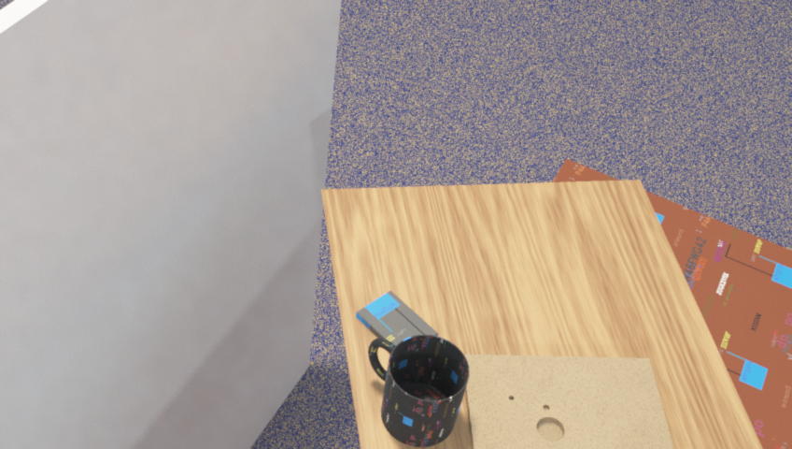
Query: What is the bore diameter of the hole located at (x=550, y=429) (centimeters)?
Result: Approximately 3.0 cm.
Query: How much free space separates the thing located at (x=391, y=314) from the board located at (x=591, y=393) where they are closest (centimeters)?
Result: Approximately 3.6 cm.
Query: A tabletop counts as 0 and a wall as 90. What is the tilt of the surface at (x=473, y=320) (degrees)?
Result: Approximately 0°.
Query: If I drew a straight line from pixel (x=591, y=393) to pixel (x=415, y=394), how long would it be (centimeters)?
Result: Approximately 19.0 cm.
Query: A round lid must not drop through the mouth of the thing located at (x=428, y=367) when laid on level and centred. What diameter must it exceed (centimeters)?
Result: Approximately 7.8 cm.
